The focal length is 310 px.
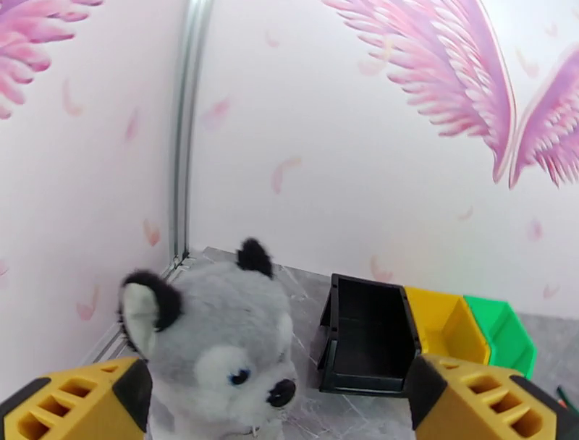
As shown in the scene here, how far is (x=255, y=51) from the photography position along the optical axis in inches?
17.63

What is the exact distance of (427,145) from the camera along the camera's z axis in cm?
45.7

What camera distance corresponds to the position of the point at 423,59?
0.402 meters

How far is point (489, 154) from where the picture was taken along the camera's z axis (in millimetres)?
434

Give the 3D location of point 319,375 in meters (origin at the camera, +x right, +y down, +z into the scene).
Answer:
(0.051, 0.198, 0.367)

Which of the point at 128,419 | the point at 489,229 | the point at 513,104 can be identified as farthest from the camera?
the point at 489,229

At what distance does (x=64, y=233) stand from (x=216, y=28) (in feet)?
1.346

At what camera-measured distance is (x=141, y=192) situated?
0.451m

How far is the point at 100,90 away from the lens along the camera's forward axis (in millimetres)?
296

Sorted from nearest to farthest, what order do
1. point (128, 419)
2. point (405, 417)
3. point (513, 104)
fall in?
1. point (128, 419)
2. point (405, 417)
3. point (513, 104)

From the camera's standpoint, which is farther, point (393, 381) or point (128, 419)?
point (393, 381)

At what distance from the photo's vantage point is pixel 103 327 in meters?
0.399

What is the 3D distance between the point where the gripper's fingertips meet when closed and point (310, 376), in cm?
31.4

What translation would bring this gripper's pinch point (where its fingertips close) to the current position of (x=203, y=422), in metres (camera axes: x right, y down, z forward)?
(-0.050, 0.072, 0.063)

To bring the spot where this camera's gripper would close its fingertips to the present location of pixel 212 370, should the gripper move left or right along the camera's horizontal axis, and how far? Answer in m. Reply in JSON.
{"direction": "left", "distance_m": 0.038}

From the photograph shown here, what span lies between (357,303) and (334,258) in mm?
127

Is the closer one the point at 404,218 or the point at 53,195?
the point at 53,195

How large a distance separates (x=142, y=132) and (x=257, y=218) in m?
0.263

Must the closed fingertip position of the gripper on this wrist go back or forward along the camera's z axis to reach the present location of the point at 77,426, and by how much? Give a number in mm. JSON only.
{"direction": "back", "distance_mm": 45}

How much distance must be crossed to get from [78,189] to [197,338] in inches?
11.18

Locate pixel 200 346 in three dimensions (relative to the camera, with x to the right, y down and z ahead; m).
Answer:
(-0.041, 0.061, 0.143)

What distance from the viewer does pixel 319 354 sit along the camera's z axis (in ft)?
1.316

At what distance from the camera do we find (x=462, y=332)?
1.302 feet

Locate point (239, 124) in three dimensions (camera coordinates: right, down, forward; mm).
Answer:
(-71, -177, 505)

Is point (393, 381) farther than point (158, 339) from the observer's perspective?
Yes

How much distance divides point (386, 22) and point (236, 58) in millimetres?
264

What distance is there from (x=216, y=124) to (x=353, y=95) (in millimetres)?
242
